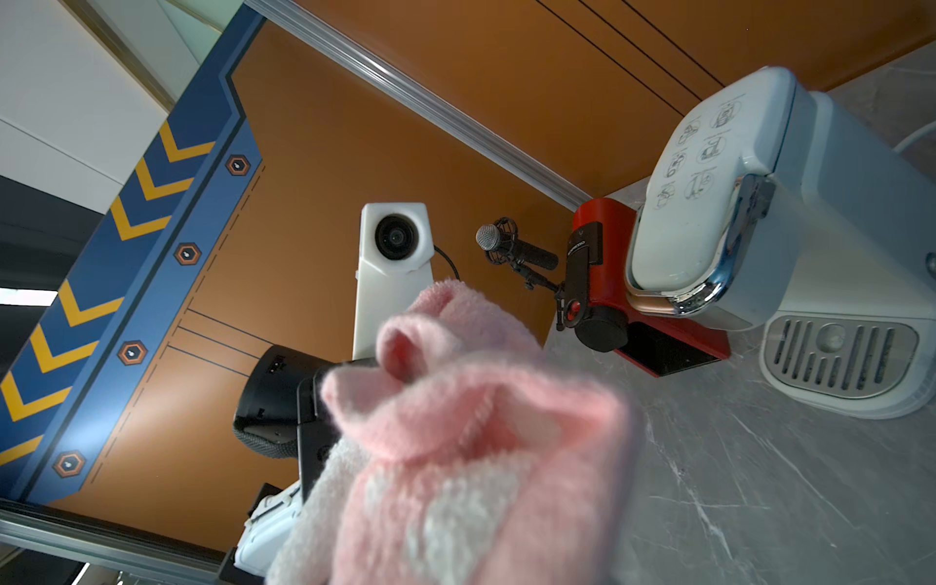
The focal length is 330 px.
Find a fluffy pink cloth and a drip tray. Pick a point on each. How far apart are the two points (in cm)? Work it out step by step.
Fluffy pink cloth: pixel (521, 516), depth: about 5.6 cm
Drip tray: pixel (843, 358), depth: about 30.4 cm
Offset across the image: about 34.9 cm
Depth offset = 30.4 - 5.6 = 24.8 cm
Straight-line distance = sqrt(offset across the image^2 + depth offset^2) = sqrt(34.9^2 + 24.8^2) = 42.8 cm
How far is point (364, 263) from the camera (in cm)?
17.1
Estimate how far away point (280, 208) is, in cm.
71.5
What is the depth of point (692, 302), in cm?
24.1
